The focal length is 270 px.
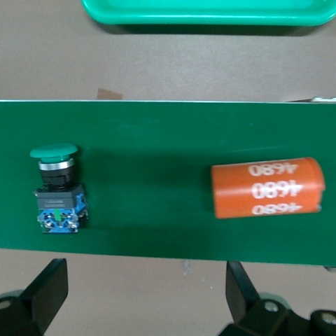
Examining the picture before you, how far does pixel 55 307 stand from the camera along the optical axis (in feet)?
0.438

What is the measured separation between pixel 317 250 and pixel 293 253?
2.3cm

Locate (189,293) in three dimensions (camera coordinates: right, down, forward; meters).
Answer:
(0.028, 0.163, 0.350)

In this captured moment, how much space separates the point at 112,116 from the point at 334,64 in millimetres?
233

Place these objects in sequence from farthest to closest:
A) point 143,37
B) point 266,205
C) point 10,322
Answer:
point 143,37 → point 266,205 → point 10,322

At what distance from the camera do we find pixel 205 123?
0.235 meters

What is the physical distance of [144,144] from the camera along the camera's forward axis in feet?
0.800

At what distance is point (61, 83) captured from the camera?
30.8cm

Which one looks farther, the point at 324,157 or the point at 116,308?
the point at 116,308

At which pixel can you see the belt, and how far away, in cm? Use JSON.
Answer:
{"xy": [151, 133], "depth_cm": 24.1}

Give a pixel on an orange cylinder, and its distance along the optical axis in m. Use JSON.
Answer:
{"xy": [266, 187], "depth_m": 0.203}

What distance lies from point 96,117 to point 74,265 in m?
0.217

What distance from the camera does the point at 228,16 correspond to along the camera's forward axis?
25.5 centimetres

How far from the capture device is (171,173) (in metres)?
0.247

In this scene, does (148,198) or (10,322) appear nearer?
(10,322)

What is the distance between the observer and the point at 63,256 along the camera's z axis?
0.354 metres

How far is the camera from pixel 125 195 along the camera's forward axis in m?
0.255

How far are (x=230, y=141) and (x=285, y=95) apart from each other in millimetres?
104

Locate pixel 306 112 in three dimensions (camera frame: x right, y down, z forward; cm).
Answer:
(11.6, -4.6, 22.7)
